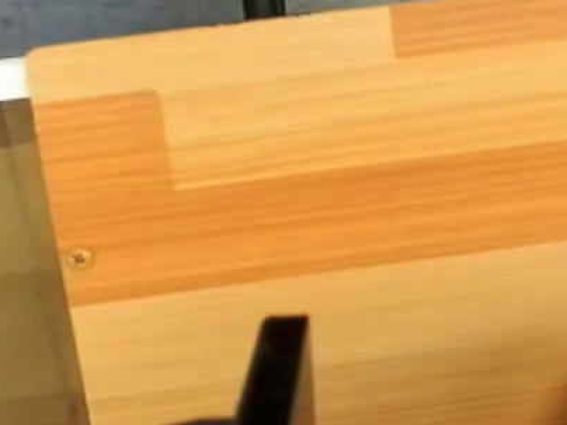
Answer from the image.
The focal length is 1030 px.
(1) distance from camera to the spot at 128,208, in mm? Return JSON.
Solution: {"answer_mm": 313}
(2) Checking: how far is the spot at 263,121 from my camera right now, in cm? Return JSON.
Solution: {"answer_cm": 30.7}
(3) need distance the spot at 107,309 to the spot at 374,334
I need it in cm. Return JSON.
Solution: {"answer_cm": 8.1}
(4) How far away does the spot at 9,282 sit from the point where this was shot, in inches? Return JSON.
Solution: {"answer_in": 16.3}
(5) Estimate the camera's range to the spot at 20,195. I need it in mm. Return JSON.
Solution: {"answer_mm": 404}
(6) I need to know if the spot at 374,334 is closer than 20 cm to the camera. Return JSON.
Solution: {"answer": false}
